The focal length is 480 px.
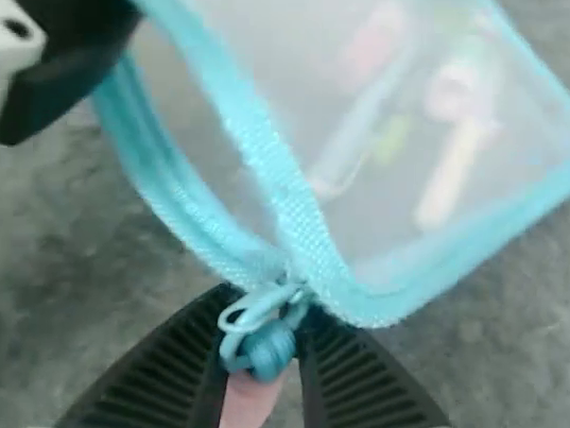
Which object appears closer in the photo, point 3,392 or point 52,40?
point 52,40

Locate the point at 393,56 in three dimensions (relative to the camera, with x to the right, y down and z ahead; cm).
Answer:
(5.2, -7.5, 22.8)

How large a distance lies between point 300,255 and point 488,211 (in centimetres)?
12.1

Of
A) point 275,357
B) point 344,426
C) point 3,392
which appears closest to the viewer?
point 344,426

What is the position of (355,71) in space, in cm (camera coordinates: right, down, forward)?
(3.3, -6.6, 22.2)

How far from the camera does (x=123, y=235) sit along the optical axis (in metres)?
0.198

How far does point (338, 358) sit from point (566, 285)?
0.167 meters

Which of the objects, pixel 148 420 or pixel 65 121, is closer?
pixel 148 420

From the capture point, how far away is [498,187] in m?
0.208

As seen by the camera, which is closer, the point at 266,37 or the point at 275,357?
the point at 275,357

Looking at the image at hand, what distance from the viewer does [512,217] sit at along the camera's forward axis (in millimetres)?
199

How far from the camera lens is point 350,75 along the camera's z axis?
221mm

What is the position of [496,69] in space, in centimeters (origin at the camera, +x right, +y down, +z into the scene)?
(11.1, -7.6, 25.1)

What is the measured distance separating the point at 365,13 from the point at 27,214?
7.13 inches

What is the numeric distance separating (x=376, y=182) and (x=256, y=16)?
95 mm

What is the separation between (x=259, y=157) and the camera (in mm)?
107

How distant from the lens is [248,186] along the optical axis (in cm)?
20.0

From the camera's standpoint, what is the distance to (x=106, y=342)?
0.609ft

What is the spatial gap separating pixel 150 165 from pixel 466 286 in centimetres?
14.9

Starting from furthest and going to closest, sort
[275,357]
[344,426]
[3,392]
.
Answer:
1. [3,392]
2. [275,357]
3. [344,426]

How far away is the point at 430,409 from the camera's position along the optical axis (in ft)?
0.277

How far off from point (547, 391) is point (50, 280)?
210 millimetres

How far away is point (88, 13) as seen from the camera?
111 mm
